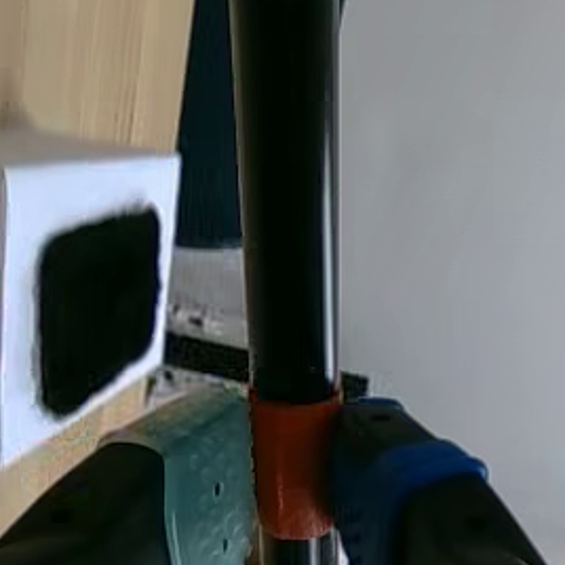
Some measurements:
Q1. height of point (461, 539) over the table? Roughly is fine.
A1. 0.24 m

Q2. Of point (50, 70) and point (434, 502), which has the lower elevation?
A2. point (50, 70)

